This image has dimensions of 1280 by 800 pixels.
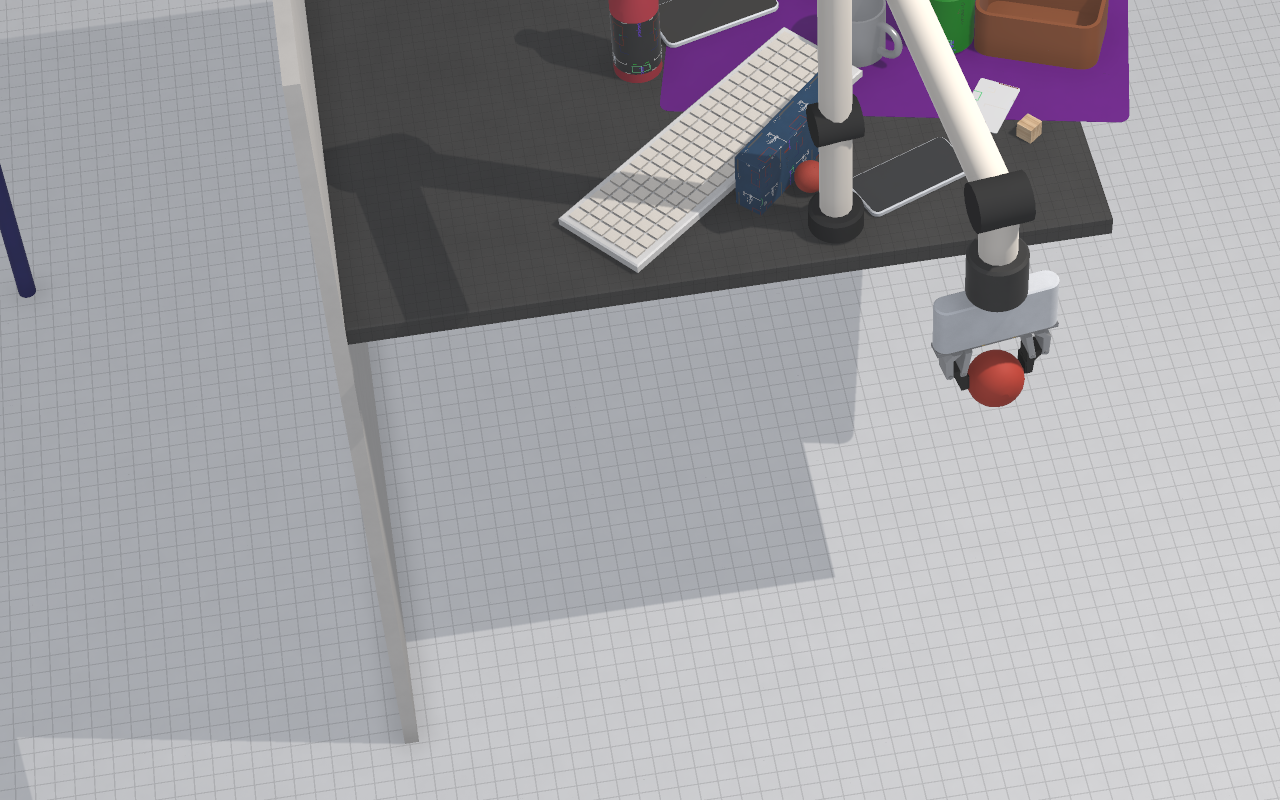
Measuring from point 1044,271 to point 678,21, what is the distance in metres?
1.044

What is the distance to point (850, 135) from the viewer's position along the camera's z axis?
388.9 centimetres

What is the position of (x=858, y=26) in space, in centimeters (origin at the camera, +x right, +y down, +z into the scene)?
(27.6, -47.2, 415.9)

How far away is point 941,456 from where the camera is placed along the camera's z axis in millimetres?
4910

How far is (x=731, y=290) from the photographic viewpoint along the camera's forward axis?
5.145 meters

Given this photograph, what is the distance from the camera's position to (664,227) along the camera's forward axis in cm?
402.8

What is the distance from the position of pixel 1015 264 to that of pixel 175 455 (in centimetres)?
202.0

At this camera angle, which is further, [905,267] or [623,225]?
[905,267]

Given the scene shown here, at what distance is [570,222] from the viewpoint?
159.25 inches

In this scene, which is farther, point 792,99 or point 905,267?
point 905,267

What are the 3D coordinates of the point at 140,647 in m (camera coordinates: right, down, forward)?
(-0.722, 0.358, 4.757)

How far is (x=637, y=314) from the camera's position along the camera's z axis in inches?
201.66

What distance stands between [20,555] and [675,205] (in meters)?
1.351

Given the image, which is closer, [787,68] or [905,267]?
[787,68]

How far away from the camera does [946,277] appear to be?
16.862 ft

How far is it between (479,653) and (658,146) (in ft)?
3.097

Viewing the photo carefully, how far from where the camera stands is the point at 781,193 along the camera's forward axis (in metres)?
4.074

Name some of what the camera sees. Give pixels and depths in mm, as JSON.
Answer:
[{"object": "bin", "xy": [1042, 31], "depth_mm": 4158}, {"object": "ball", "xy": [807, 176], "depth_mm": 4047}]
